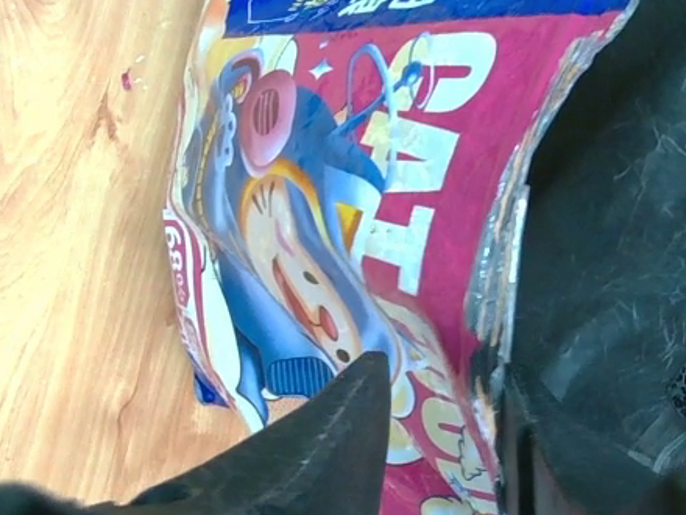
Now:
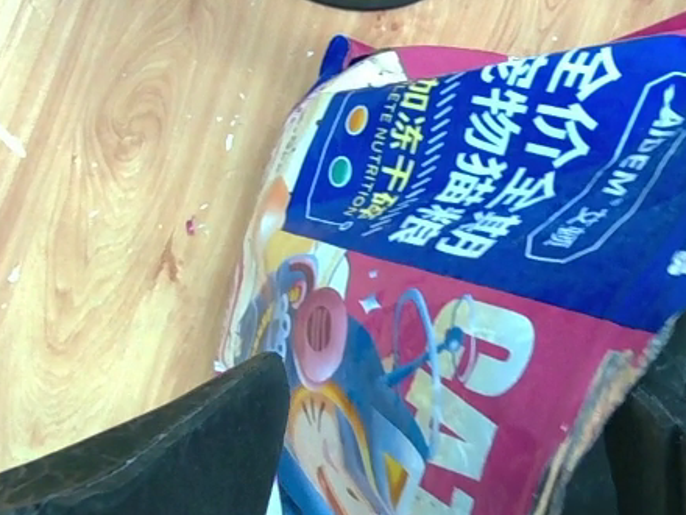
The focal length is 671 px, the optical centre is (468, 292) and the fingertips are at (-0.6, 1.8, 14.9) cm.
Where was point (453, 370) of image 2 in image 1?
[412, 101]
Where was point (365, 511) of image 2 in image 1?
[324, 294]
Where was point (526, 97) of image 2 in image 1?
out of view
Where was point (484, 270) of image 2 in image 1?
[440, 10]
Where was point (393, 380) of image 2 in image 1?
[347, 129]
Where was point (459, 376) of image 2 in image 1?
[417, 105]
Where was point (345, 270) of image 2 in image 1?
[293, 51]
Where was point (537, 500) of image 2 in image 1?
[501, 188]
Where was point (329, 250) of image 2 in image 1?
[275, 39]
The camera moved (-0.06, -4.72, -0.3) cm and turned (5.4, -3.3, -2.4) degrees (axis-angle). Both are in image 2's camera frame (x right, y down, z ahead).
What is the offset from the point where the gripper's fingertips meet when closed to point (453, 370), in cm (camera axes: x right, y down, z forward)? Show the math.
In image 1: (412, 101)
Lens distortion: small
Corrected for the turn = (412, 101) rotated by (-5.4, 3.3, 2.4) degrees = (458, 167)
Shift in y = 167 - 370 = -203 px
Pixels from centre = 167 - 292 = -125 px
Depth = (focal length * move down - pixels from centre * move ahead) / shift = (671 * (-4.72) - (-125) * (-0.3)) / (-203) = (-3167.12 - 37.5) / (-203) = -3204.62 / (-203) = 15.8 cm
Right of the camera = (x - centre x) * depth / focal length = (453 - 468) * 15.8 / 671 = -0.4 cm
Down from the camera = (y - centre y) * depth / focal length = (370 - 292) * 15.8 / 671 = 1.8 cm
Offset = (right, down, depth) - fingertips = (-0.4, 1.8, 15.8) - (-0.6, 1.8, 14.9) = (0.2, 0.0, 0.9) cm
Between the fingers? maybe
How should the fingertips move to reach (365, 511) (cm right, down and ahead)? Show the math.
In image 1: (324, 294)
Lens distortion: small
Corrected for the turn = (324, 294) rotated by (-5.4, 3.3, 2.4) degrees = (362, 352)
Shift in y = 352 - 511 = -159 px
Pixels from centre = 352 - 292 = 60 px
Depth = (focal length * move down - pixels from centre * move ahead) / shift = (671 * (-4.72) - 60 * (-0.3)) / (-159) = (-3167.12 - (-18)) / (-159) = -3149.12 / (-159) = 19.8 cm
Right of the camera = (x - centre x) * depth / focal length = (365 - 468) * 19.8 / 671 = -3.0 cm
Down from the camera = (y - centre y) * depth / focal length = (511 - 292) * 19.8 / 671 = 6.5 cm
Offset = (right, down, depth) - fingertips = (-3.0, 6.5, 19.8) - (-0.6, 1.8, 14.9) = (-2.4, 4.7, 4.9) cm
Between the fingers? no
